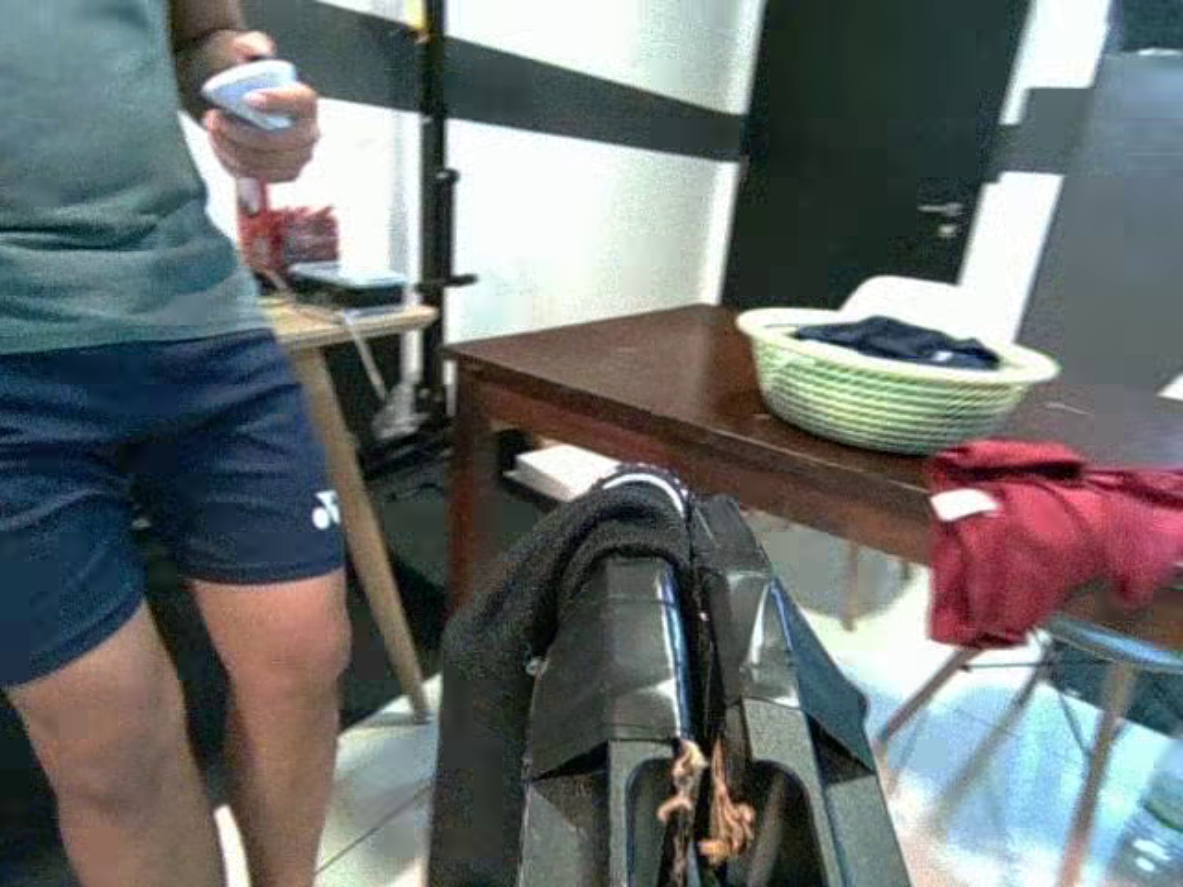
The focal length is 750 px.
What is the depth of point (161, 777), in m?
0.619
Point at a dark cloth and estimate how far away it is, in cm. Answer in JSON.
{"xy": [494, 703], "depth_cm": 9.8}
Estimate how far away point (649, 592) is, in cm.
7.8
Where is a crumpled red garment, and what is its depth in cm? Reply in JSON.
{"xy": [1037, 536], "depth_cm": 51.5}
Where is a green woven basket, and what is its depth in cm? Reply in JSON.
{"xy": [890, 400], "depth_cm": 60.5}
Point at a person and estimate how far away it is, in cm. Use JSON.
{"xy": [130, 368], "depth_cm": 54.3}
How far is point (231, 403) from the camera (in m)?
0.598
